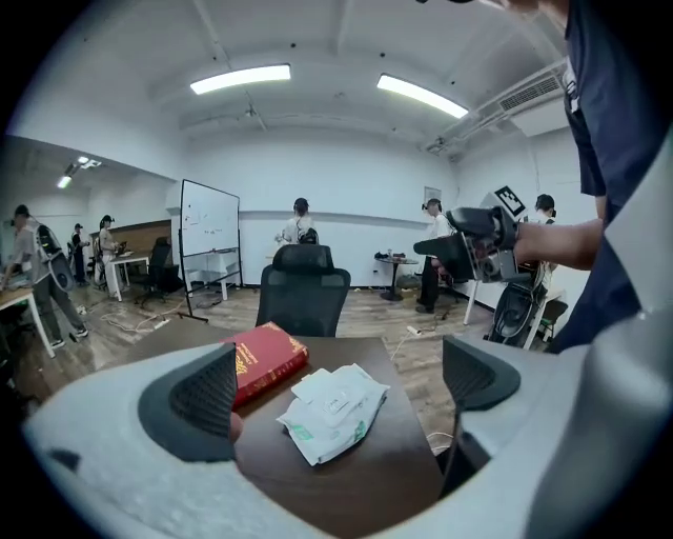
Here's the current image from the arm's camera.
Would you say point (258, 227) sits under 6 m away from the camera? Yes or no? yes
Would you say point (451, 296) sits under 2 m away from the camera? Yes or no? no
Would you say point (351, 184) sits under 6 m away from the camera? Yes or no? yes
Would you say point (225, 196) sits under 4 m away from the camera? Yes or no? yes
